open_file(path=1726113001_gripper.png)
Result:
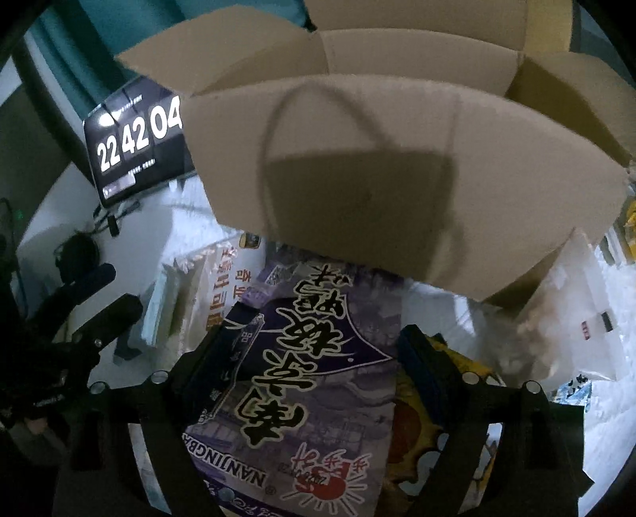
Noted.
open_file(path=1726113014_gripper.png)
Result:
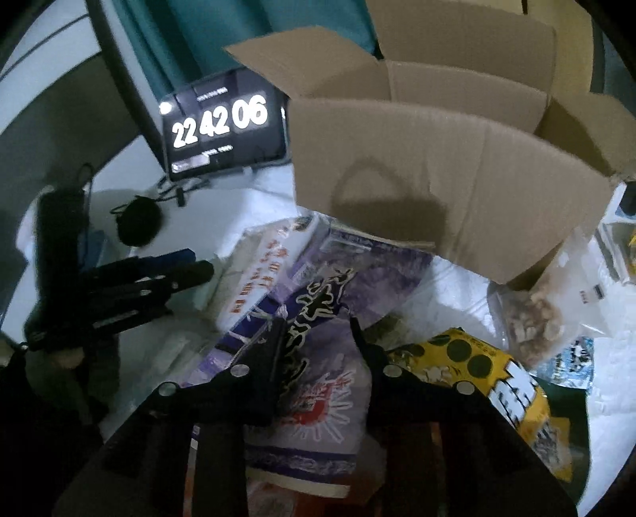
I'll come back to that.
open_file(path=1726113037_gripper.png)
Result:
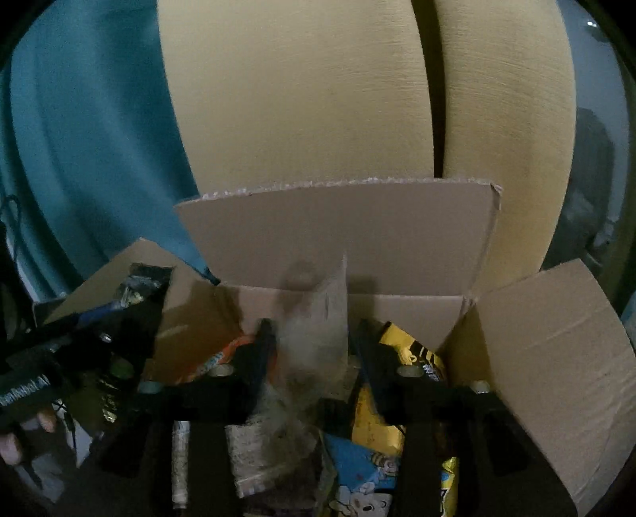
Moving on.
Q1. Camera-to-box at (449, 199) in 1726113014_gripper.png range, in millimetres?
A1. 147

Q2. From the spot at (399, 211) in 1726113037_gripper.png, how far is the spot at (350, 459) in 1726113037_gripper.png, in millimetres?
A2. 156

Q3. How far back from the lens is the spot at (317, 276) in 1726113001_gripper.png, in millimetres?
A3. 149

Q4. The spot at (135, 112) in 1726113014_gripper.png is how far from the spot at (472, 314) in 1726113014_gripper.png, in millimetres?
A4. 655

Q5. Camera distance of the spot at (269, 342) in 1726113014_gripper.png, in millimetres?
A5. 99

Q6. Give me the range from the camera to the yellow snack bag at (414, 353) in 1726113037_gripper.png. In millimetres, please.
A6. 177

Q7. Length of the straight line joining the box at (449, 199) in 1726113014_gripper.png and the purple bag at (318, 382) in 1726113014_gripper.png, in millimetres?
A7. 141

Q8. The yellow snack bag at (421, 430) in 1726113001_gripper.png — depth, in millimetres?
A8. 75

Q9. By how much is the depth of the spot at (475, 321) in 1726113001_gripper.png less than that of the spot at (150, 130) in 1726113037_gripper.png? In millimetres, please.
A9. 43

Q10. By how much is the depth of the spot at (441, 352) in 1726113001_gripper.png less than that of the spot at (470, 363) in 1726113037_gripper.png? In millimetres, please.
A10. 78

